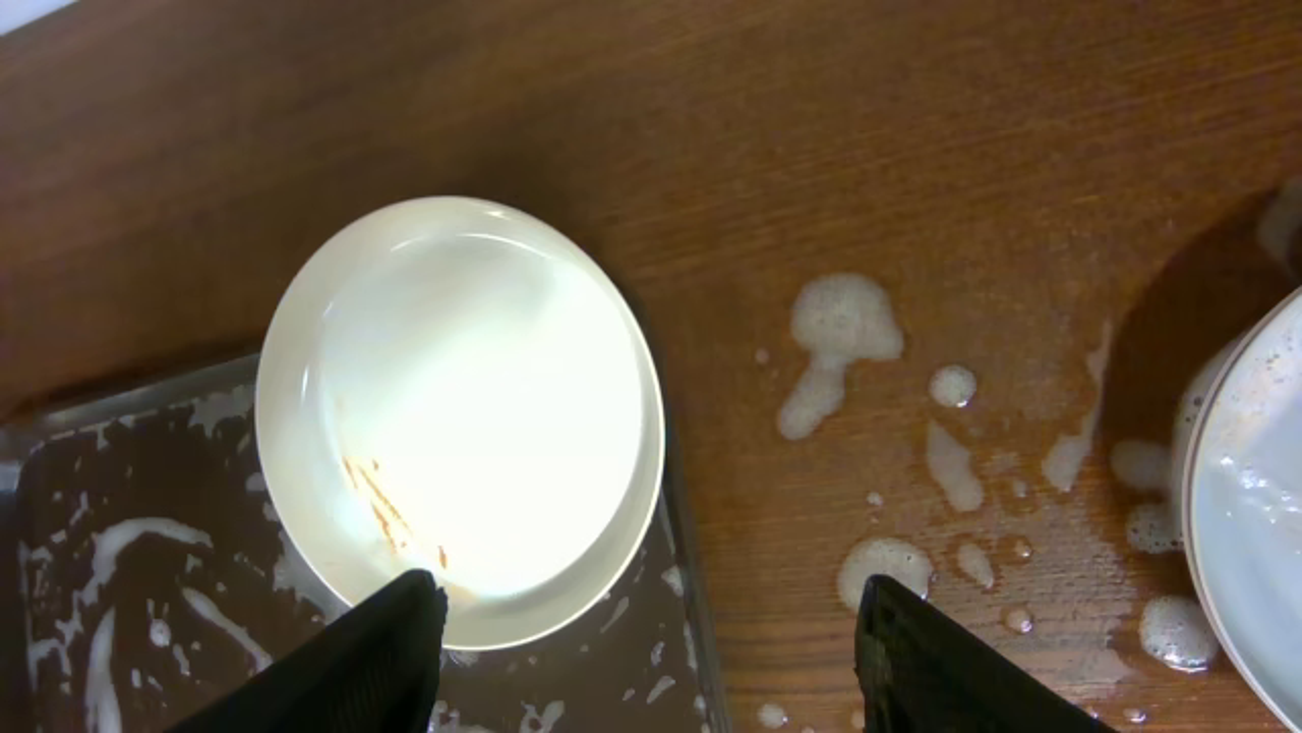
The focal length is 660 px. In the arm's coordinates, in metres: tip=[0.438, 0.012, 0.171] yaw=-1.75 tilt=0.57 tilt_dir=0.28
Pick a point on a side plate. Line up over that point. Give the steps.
Side plate: pixel (1252, 510)
Spot straight below the gripper: (766, 483)
Offset right in the image ≈ 0.158 m
Offset up in the image ≈ -0.003 m
Image right, in the arm's axes = (cos(yaw), sin(yaw)) = (cos(-1.75), sin(-1.75)) = (-0.178, -0.984)
Image up, in the arm's axes = (-sin(yaw), cos(yaw)) = (0.984, -0.178)
Move = offset right × image right + offset up × image up = 0.158 × (-0.178, -0.984) + (-0.003) × (0.984, -0.178) = (-0.031, -0.155) m
New position = tip + move = (0.438, 0.012) + (-0.031, -0.155) = (0.407, -0.143) m
Length of the move = √((-0.031)² + (-0.155)²) = 0.158 m
Already lined up (within 0.02 m)? 0.158 ≥ 0.02, so no
